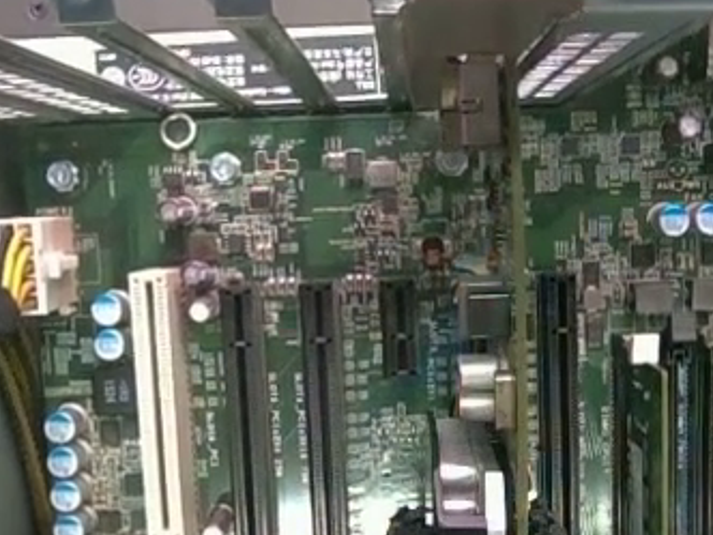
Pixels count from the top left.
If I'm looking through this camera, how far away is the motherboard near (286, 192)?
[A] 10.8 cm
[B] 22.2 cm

[B] 22.2 cm

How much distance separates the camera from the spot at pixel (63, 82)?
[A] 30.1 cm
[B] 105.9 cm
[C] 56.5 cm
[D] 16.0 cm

[D] 16.0 cm

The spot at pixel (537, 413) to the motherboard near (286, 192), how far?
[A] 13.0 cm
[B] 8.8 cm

[B] 8.8 cm

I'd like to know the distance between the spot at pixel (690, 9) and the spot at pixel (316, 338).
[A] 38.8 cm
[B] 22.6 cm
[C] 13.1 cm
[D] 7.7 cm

[C] 13.1 cm

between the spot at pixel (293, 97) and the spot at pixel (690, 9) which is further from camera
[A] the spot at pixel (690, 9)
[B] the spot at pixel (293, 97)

[B] the spot at pixel (293, 97)

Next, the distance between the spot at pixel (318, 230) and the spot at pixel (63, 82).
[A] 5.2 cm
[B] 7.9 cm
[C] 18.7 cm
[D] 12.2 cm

[B] 7.9 cm

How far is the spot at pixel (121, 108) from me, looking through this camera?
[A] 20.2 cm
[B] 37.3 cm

[A] 20.2 cm

